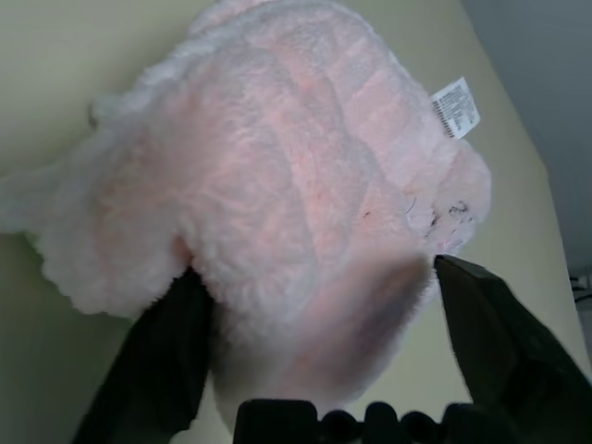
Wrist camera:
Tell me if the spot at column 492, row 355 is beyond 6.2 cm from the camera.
Yes

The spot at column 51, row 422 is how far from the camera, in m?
Roughly 0.117 m from the viewpoint.

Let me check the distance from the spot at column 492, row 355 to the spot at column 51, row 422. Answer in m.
Close to 0.133 m.

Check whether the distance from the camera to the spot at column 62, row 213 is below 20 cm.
Yes

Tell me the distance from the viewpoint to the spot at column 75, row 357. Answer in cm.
Roughly 12.6 cm from the viewpoint.

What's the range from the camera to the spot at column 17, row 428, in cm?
It's roughly 11.1 cm from the lens.

